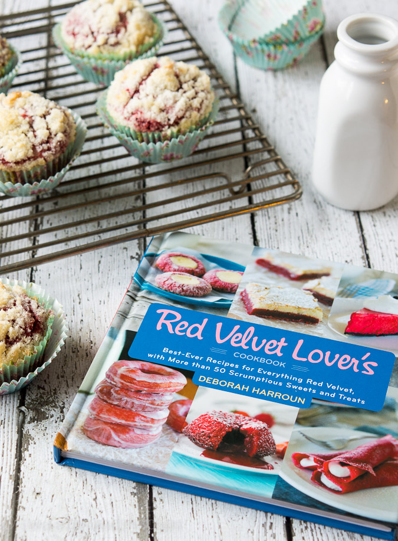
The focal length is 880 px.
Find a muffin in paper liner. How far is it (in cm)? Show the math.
Location: (155, 140)
Endpoints: (104, 123), (199, 142)
Size in pixels = √((199 - 104)² + (142 - 123)²) = 97 px
Actual size ≈ 6.3 cm
Depth = focal length · actual size / size in pixels = 880 · 6.3 / 97 = 57.2 cm
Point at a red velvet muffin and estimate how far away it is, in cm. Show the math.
Location: (160, 97)
Endpoints: (107, 98), (213, 97)
Size in pixels = √((213 - 107)² + (98 - 97)²) = 106 px
Actual size ≈ 6.8 cm
Depth = focal length · actual size / size in pixels = 880 · 6.8 / 106 = 56.5 cm
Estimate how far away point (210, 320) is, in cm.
49.2
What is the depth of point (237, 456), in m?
0.44
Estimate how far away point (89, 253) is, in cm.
55.2
